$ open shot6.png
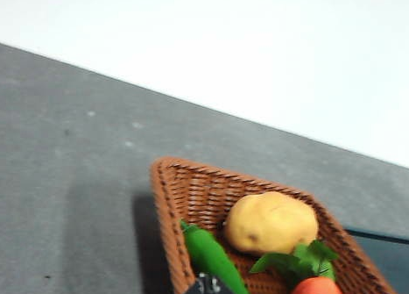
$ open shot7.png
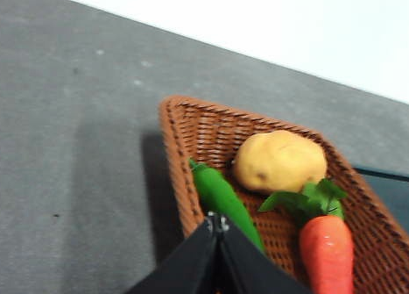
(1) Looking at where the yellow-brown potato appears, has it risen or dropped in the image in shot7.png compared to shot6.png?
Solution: Risen
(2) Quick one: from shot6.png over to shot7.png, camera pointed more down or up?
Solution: Down
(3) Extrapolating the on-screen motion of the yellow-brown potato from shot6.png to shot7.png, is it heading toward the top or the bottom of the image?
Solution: The top
